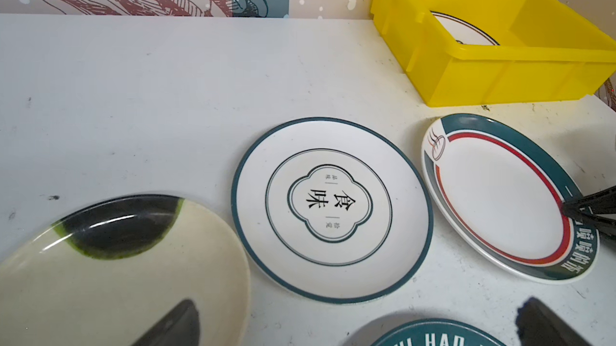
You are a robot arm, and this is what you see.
How much lateral travel brings the tool tip in line with the cream plate near 61,298? Give it in metres.
left: 0.187 m
If the gripper moves 0.06 m in the direction it points, is it still short of the cream plate near 61,298, or not? Answer yes or no.
yes
